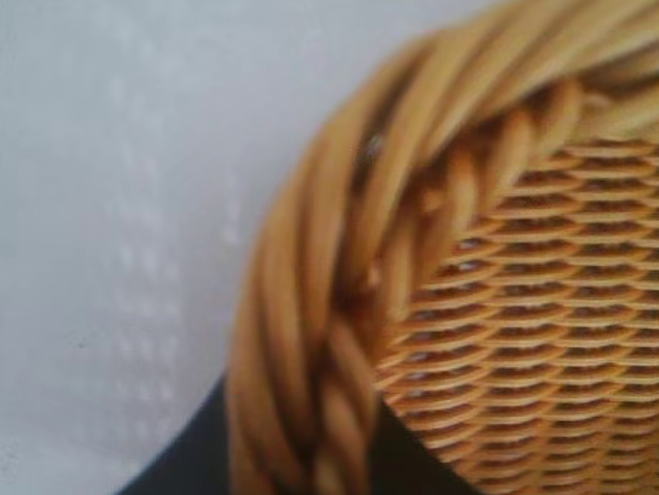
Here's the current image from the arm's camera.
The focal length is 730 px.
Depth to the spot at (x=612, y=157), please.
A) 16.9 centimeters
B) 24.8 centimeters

A

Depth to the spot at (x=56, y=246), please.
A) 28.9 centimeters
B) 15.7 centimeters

B

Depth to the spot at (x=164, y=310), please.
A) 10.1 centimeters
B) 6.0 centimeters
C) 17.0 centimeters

C

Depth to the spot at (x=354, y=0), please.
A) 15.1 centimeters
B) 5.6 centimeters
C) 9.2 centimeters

A

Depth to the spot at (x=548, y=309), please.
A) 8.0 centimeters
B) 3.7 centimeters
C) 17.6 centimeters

C

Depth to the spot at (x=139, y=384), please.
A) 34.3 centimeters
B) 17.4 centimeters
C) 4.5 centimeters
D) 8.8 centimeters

B

